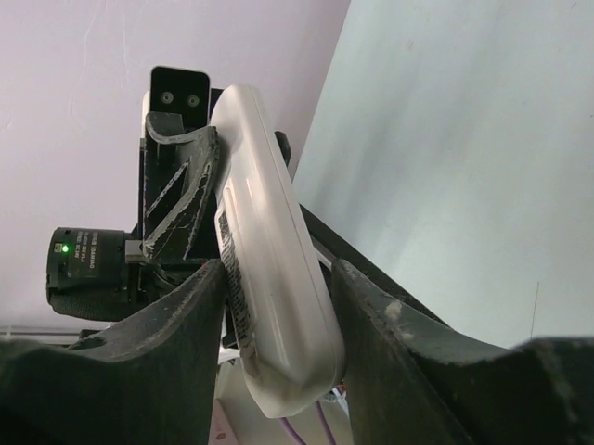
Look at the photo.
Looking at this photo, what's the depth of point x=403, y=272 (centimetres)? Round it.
41 centimetres

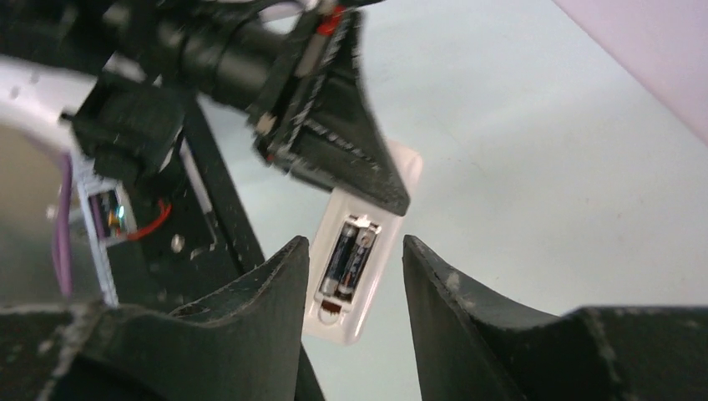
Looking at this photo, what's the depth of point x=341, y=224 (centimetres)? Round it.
22 centimetres

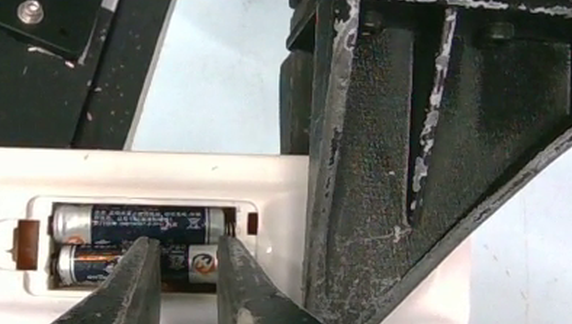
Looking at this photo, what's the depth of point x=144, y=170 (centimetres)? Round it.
15 centimetres

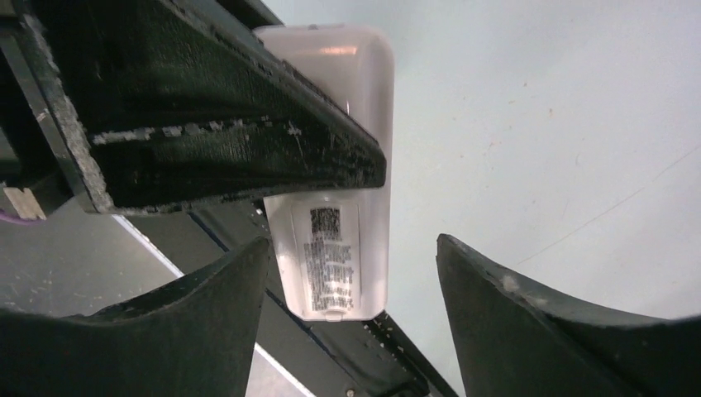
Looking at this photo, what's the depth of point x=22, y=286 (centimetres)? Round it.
40 centimetres

